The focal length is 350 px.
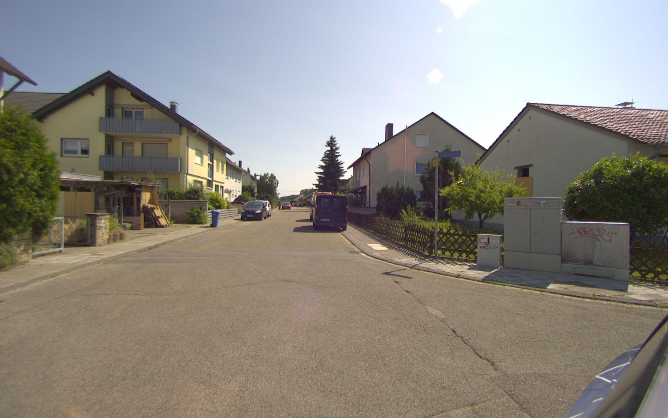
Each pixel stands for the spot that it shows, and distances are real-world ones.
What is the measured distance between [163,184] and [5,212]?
22.2 metres

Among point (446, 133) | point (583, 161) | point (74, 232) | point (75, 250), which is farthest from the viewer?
point (446, 133)

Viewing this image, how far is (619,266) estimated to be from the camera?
681cm

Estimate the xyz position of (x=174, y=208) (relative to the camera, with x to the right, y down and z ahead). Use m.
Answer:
(-10.28, 0.23, 22.83)

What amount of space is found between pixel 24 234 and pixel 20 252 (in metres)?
0.40

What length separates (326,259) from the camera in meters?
9.00

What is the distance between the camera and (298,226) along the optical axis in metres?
20.1

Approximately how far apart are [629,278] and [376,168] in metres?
27.4

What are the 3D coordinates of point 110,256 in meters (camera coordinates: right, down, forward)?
(-5.96, 1.33, 9.37)

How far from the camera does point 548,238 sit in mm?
7591

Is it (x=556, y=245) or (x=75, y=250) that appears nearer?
(x=556, y=245)

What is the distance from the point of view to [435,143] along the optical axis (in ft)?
112

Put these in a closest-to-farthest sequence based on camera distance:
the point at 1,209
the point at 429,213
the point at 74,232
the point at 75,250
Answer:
the point at 1,209 → the point at 75,250 → the point at 74,232 → the point at 429,213

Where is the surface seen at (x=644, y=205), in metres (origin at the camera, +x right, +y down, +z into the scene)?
(8.43, 0.00, 9.23)

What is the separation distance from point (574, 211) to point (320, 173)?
55.4m

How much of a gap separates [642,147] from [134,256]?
640 inches

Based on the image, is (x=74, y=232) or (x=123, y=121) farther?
(x=123, y=121)

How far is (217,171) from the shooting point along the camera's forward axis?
36701mm

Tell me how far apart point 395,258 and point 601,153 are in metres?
9.42

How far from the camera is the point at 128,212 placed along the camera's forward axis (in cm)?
1853

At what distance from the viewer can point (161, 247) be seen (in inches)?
439

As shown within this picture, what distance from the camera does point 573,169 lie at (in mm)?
13917

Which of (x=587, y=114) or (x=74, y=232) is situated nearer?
(x=74, y=232)
